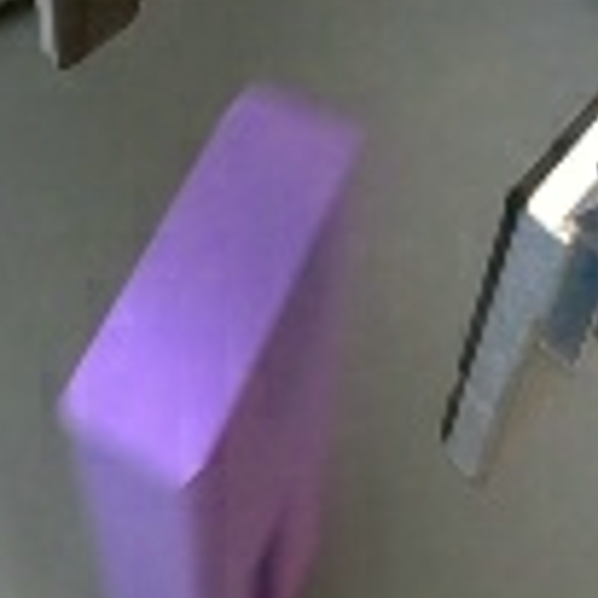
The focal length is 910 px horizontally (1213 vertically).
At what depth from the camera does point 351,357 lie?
0.810 feet

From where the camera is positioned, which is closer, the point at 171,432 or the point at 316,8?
the point at 171,432

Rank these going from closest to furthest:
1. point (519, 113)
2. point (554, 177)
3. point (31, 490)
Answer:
point (554, 177) < point (31, 490) < point (519, 113)

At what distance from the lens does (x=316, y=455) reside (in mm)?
183

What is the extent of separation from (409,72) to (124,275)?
0.108 m

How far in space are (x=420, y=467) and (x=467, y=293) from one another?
46mm

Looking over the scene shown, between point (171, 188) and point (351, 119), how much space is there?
0.197 feet

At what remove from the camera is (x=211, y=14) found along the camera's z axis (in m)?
0.312

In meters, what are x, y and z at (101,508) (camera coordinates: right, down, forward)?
(-0.028, 0.023, 0.128)

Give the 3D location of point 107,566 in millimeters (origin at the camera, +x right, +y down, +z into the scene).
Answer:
(-30, 32, 140)

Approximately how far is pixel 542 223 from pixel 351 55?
0.202 m

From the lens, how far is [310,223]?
5.29 inches

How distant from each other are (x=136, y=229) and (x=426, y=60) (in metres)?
0.107

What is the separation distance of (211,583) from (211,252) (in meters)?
0.038

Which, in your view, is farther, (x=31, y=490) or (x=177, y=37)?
(x=177, y=37)

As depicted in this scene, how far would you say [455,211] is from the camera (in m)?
0.274

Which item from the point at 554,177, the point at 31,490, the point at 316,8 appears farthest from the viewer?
the point at 316,8

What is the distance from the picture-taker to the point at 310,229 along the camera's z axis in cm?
13.4

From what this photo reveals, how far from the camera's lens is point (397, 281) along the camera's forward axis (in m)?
0.260

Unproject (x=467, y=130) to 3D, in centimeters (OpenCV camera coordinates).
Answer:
(5.1, -3.9, 29.1)

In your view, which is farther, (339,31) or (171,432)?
(339,31)

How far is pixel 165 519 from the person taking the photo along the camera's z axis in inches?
4.74

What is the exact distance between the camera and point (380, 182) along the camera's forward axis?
278 mm
